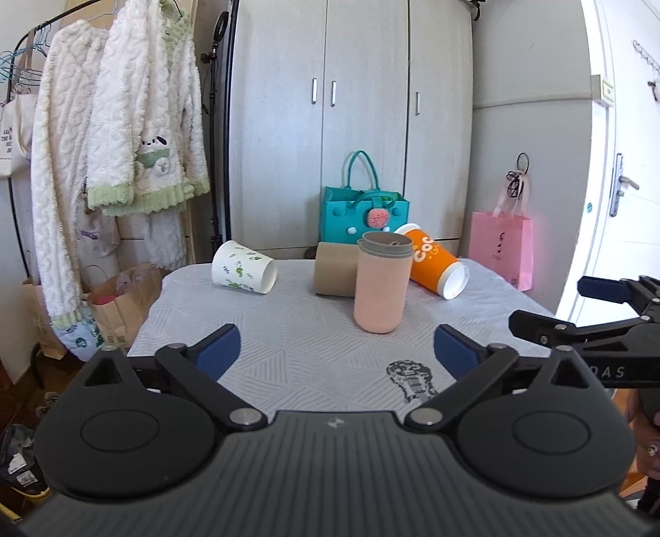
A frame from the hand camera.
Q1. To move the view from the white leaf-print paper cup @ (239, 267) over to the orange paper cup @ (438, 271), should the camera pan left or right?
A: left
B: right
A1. B

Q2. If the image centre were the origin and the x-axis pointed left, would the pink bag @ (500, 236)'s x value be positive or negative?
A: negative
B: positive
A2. A

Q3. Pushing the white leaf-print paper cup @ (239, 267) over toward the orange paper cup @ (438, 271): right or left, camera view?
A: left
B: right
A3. B

